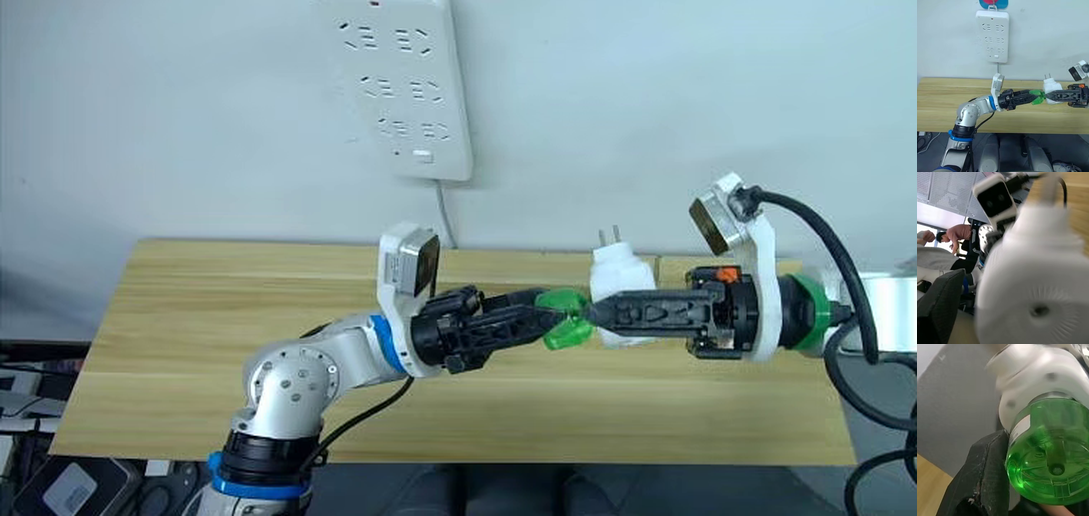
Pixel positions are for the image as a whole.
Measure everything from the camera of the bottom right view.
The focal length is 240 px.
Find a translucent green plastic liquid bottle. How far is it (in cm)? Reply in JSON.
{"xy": [1057, 452], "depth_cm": 9.6}
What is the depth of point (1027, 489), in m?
0.103
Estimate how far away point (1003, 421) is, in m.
0.133
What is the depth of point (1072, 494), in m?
0.103
